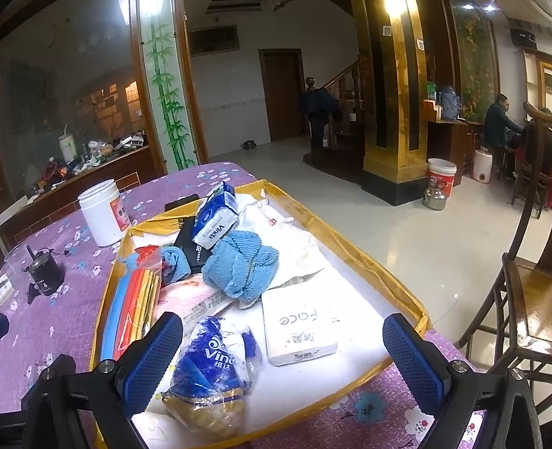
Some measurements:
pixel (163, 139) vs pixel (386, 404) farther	Pixel (163, 139).
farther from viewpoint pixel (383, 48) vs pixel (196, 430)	Pixel (383, 48).
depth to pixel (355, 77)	3.03 meters.
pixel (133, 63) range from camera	0.89 meters.
